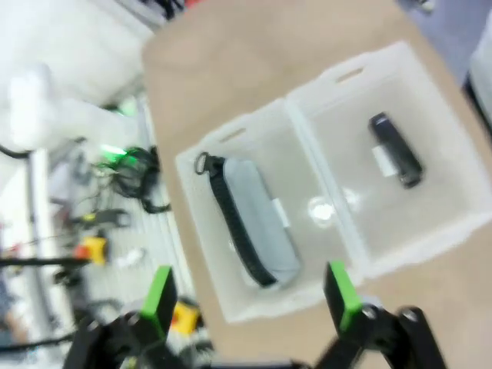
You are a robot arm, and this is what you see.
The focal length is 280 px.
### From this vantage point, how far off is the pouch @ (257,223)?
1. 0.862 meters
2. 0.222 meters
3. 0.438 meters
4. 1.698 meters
3

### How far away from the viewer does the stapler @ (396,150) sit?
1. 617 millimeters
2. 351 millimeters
2

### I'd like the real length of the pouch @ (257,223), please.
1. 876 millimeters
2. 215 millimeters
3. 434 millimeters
2

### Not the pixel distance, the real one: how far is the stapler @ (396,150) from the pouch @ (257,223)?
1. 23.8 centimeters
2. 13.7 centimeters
1

